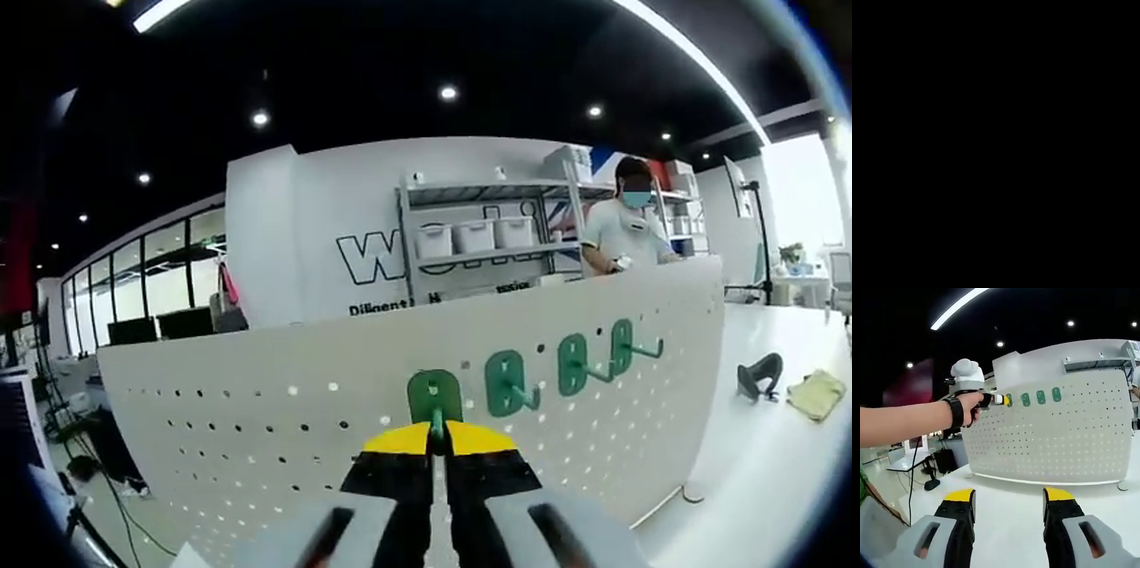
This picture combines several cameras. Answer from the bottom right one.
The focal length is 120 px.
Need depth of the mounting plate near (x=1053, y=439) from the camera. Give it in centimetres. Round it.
Its depth is about 37 cm.
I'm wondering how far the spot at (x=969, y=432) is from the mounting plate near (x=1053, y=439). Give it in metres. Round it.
roughly 0.39 m
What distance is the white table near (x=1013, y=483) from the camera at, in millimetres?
466 mm or so.
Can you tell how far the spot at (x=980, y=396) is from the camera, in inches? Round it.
Looks like 11 in.
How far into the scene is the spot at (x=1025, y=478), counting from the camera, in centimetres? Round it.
I'd estimate 46 cm.
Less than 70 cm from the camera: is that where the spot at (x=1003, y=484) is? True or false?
True.
